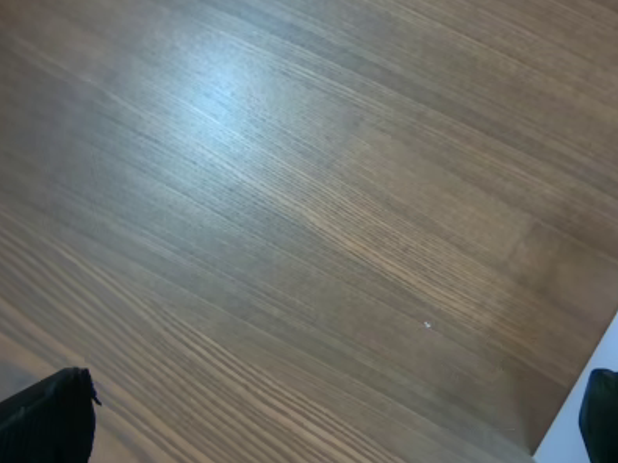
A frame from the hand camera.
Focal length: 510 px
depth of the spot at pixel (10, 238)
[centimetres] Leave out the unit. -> 45
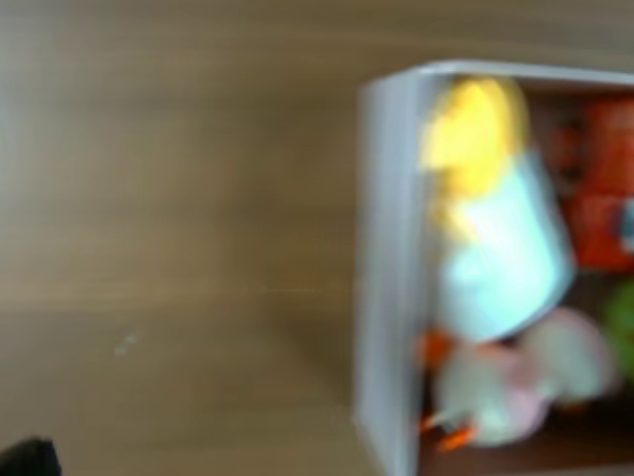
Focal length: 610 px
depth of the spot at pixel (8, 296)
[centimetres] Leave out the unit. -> 32
